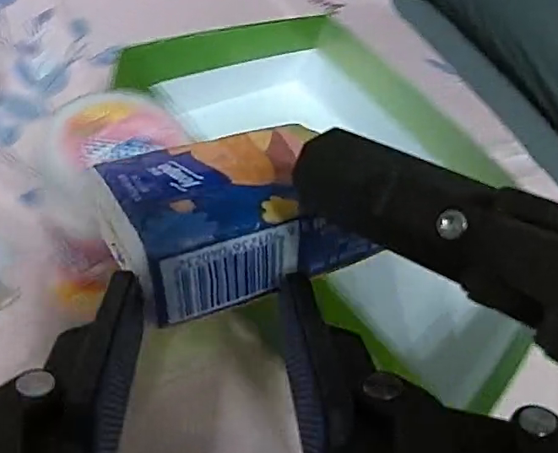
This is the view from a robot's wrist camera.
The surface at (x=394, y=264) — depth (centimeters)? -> Approx. 35 centimeters
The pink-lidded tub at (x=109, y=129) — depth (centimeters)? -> Approx. 19 centimeters
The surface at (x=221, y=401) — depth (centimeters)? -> Approx. 25 centimeters
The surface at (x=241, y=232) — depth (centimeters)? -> Approx. 12 centimeters
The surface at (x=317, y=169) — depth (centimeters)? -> Approx. 11 centimeters
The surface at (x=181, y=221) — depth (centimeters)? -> Approx. 11 centimeters
